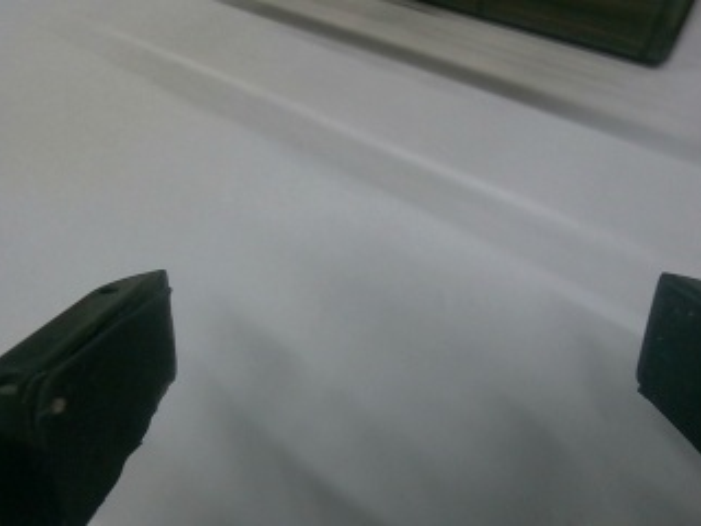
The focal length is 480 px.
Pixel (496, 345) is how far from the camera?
12.8 centimetres
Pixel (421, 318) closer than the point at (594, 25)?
Yes
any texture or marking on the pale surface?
It's mostly smooth, with faint raised lines running diagonally across it and some soft shadows.
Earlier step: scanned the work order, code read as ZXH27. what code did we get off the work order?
The work order code was ZXH27.
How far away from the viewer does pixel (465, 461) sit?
11.2 centimetres
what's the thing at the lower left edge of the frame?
It's a dark gripper finger.
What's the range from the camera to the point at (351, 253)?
15.0 centimetres
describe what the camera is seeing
A blurry close-up of a pale, smooth surface with slanting ridges, between two dark gripper fingers, with part of a dark-edged panel at the top right.
